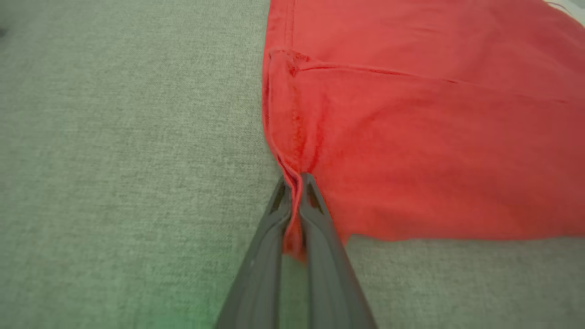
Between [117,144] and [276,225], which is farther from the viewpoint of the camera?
[117,144]

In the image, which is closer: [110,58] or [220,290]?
[220,290]

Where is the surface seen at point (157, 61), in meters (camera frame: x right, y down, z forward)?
(-0.078, -0.066, 0.126)

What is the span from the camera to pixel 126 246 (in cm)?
9.2

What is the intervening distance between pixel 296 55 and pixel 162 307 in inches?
5.69

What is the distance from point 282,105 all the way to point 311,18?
3.18 inches

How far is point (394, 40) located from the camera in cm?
14.7

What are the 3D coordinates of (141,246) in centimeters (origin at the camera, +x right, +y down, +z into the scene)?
(-6.3, 3.0, 9.2)

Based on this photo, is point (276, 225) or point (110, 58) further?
point (110, 58)

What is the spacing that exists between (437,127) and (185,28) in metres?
0.163

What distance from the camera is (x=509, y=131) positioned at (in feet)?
0.399

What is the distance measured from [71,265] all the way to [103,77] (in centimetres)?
9.9

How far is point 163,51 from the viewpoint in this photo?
130 mm

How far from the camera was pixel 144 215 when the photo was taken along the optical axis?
9.6cm

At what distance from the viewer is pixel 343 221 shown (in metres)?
0.100

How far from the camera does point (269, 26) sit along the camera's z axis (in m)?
0.145

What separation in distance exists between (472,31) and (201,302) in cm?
23.7

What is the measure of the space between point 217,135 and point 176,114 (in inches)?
1.00

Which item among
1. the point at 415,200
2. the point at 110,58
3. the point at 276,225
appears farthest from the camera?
the point at 110,58

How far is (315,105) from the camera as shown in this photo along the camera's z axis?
0.121 meters

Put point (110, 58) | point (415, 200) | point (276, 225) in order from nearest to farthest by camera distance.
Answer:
1. point (276, 225)
2. point (415, 200)
3. point (110, 58)

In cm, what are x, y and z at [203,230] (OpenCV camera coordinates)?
(-3.9, 2.4, 9.6)

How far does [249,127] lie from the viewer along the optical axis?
11.4 centimetres
